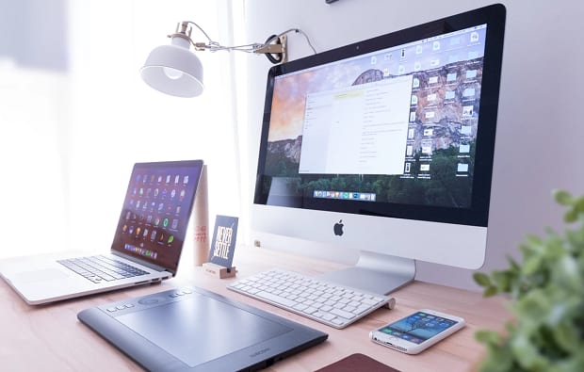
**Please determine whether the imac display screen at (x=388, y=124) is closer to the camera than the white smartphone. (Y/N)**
N

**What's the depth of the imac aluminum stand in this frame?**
~0.914 m

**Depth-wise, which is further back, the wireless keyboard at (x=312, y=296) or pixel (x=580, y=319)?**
The wireless keyboard at (x=312, y=296)

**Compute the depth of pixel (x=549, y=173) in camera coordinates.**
~0.823 m

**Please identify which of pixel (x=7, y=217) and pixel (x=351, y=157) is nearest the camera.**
Pixel (x=351, y=157)

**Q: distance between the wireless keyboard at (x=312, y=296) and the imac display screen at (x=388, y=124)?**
~0.306 m

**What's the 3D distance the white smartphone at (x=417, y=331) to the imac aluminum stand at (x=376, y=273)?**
~0.251 m

